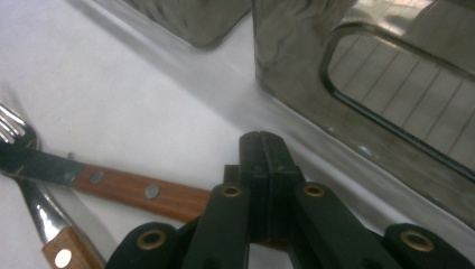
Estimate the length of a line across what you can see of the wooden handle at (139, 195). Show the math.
Real span ≈ 1.3 cm
Edges: (137, 206), (144, 176)
Span in the image = sqrt((144 - 137)^2 + (206 - 176)^2) = 31 px
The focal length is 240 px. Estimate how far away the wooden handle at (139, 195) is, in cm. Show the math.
Distance from the camera = focal length * real span / span in the image = 240 * 1.3 / 31 = 10.1 cm
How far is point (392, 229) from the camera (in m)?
0.06
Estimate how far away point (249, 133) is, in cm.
11.6
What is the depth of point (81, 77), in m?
0.14
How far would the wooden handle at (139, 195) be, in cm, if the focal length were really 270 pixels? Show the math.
Distance from the camera = focal length * real span / span in the image = 270 * 1.3 / 31 = 11.3 cm
